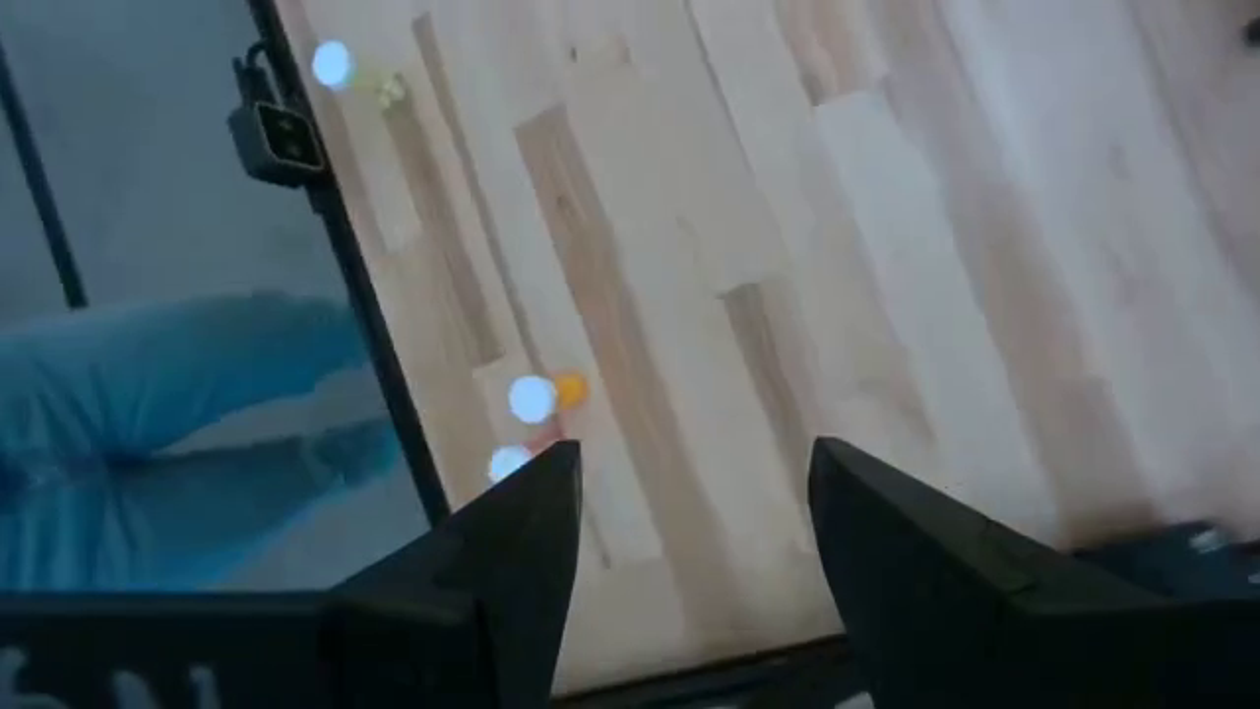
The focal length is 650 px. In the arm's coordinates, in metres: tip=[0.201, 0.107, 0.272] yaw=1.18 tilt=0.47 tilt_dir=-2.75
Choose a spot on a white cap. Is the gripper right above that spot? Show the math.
White cap: at (335, 60)
Where the gripper would land: (820, 374)
Error right in the image: about -0.282 m
Error up in the image: about 0.189 m
Image right, in the arm's axes = (cos(yaw), sin(yaw)) = (cos(1.18), sin(1.18)) = (0.381, 0.925)
Image up, in the arm's axes = (-sin(yaw), cos(yaw)) = (-0.925, 0.381)
Move = error right * image right + error up * image up = -0.282 * (0.381, 0.925) + 0.189 * (-0.925, 0.381) = (-0.282, -0.189) m
Goal = tip + move = (0.201, 0.107) + (-0.282, -0.189) = (-0.081, -0.082) m
Distance to move = sqrt((-0.282)^2 + (-0.189)^2) = 0.339 m
Lined up (within 0.02 m)? 0.339 >= 0.02, so no
